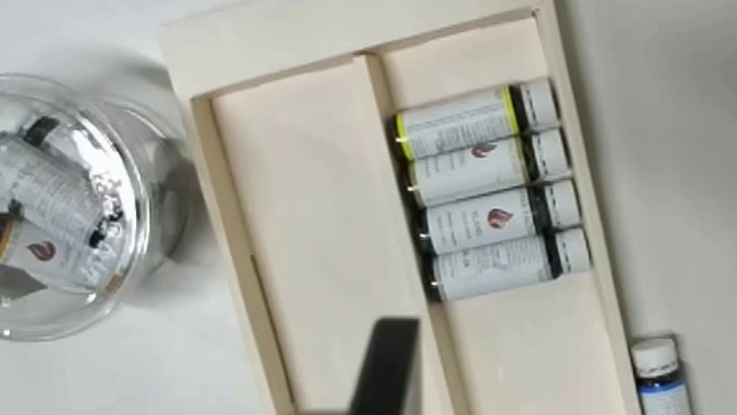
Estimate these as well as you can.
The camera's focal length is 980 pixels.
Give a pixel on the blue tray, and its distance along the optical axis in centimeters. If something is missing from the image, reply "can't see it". can't see it
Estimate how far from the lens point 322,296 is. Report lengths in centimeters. The depth is 50.8 cm.
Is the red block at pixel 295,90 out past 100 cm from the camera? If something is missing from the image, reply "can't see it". can't see it
